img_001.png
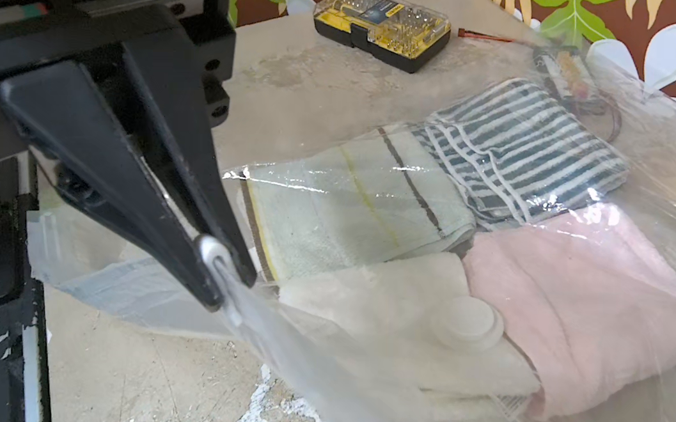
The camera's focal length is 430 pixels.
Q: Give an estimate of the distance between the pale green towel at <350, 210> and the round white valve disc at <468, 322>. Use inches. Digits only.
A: 6.6
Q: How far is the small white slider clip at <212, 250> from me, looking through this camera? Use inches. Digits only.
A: 5.9
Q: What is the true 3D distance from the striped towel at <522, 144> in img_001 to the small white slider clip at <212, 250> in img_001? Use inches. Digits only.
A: 16.6
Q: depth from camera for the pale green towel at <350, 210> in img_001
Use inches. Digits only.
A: 18.0
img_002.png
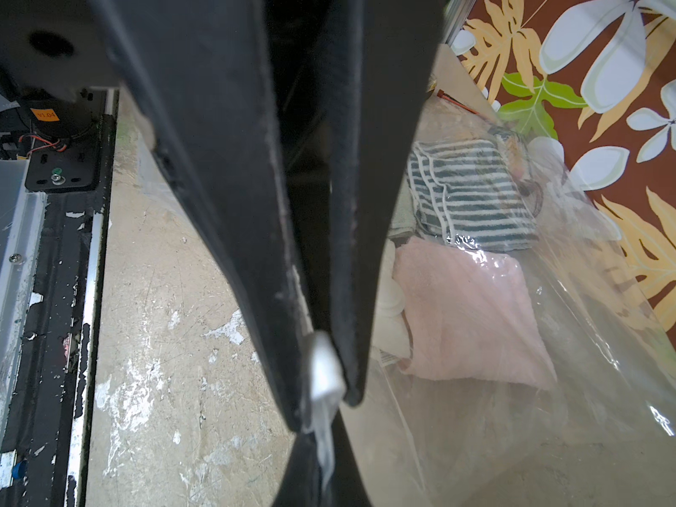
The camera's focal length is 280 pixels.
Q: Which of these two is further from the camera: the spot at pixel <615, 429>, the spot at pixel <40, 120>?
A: spot at pixel <615, 429>
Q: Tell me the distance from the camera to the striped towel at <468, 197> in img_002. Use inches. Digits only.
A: 17.2
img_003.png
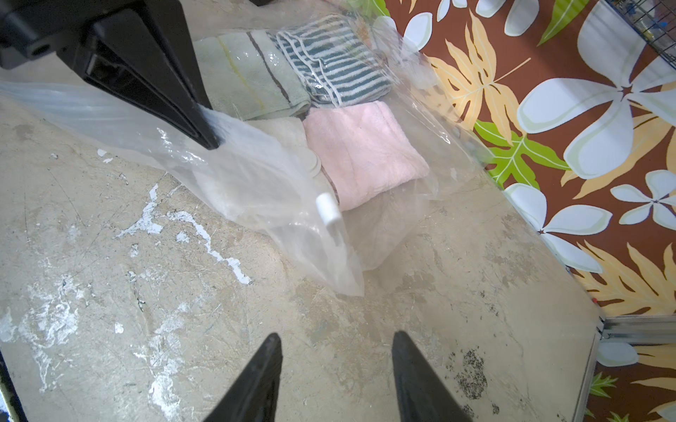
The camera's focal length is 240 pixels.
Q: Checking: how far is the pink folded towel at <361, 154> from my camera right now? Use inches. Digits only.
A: 14.9
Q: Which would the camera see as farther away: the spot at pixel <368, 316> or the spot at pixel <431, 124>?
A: spot at pixel <431, 124>
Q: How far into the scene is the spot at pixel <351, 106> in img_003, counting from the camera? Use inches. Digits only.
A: 16.3
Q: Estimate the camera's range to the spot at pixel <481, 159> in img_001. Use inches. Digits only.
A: 18.6
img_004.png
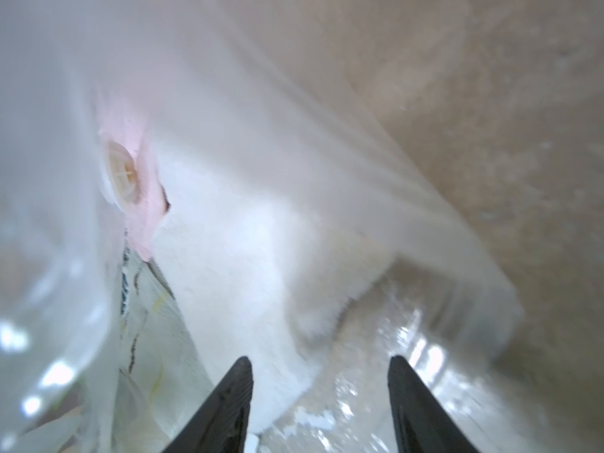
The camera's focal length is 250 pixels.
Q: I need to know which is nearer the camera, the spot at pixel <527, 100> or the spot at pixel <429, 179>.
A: spot at pixel <527, 100>
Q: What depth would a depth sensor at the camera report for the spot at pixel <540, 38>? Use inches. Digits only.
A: 3.0
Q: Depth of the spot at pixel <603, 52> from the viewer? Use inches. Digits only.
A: 2.6
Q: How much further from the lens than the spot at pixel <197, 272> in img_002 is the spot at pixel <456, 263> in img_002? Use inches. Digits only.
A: 2.2
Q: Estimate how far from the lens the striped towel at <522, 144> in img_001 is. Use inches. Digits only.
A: 18.7
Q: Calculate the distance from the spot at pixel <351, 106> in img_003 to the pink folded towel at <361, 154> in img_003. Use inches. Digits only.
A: 3.7
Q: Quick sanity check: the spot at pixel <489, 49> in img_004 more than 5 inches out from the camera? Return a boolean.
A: false
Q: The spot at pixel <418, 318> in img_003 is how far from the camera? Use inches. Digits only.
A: 13.3
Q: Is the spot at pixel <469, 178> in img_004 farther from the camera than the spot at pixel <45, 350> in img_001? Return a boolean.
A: false
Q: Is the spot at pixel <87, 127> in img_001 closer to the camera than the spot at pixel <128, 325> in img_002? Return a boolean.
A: true
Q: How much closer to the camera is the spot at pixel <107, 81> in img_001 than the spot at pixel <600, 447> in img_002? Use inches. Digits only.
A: 8.0
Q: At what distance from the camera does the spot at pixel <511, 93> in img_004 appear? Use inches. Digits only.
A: 3.2
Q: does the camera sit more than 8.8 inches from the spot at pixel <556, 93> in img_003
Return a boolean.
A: true
